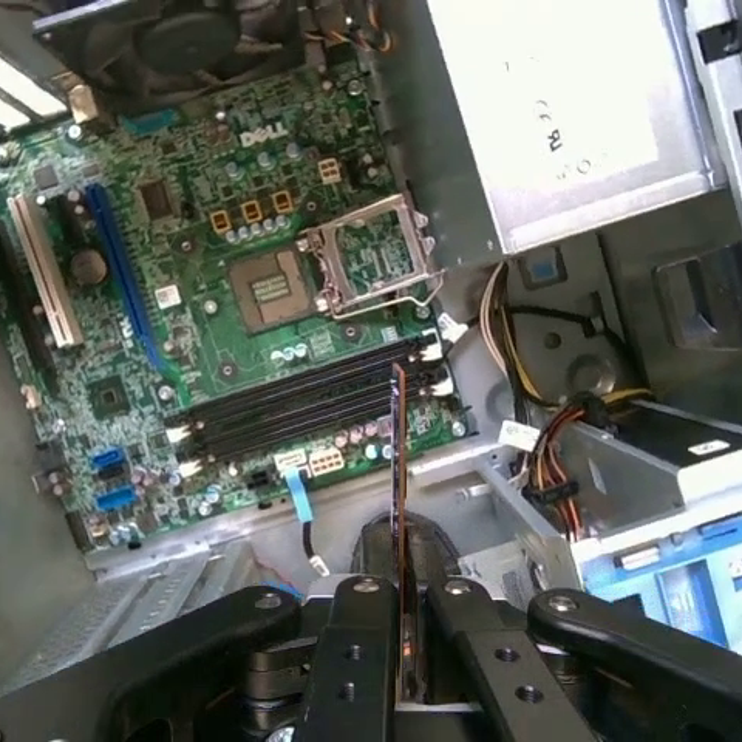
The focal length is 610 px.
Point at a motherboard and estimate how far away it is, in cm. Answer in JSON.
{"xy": [207, 277], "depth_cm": 35.3}
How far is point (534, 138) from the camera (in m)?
0.208
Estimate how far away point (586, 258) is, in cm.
36.4
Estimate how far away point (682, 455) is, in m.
0.233
